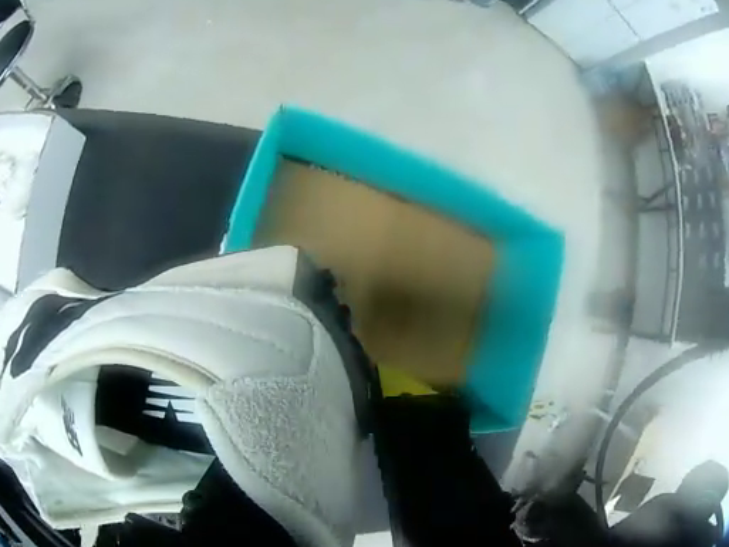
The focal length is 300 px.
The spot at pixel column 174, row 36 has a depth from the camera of 88 cm.
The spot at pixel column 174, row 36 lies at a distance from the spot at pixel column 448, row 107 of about 145 cm.
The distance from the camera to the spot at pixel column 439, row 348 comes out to 47 cm.
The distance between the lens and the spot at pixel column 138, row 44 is 81 cm.
